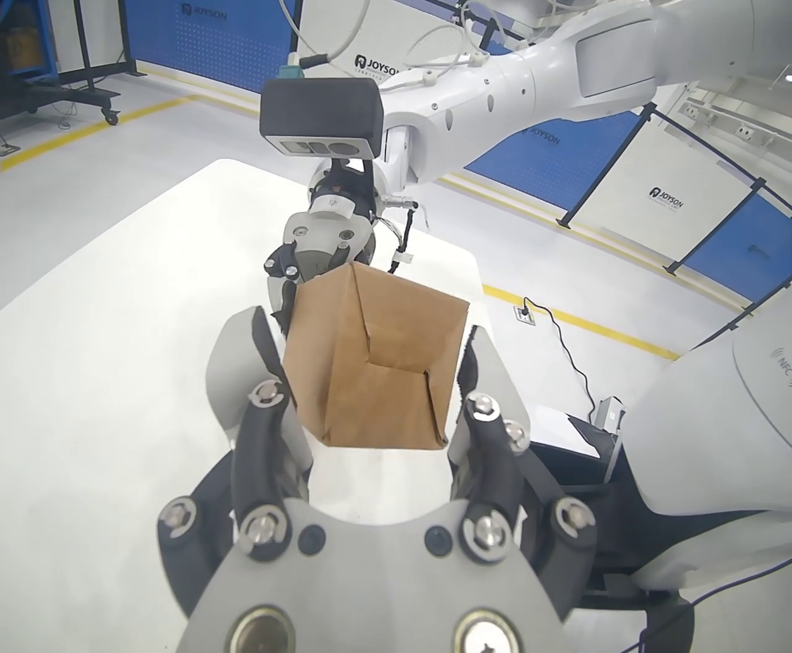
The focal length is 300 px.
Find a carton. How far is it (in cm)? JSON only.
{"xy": [377, 365], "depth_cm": 13.9}
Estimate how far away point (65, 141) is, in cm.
152.5
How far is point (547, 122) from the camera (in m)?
2.47
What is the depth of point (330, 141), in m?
0.16
